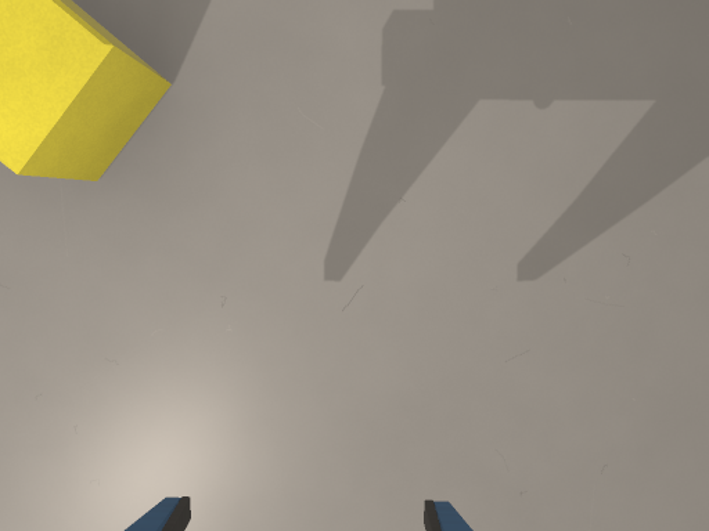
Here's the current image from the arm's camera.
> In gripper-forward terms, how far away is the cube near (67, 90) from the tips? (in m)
0.018 m
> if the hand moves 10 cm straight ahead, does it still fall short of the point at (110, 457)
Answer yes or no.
No
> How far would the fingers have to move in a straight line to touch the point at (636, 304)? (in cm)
13.7 cm
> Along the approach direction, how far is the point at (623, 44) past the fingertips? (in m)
0.062 m
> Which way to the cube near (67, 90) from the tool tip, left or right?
Left
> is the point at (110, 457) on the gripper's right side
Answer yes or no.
No
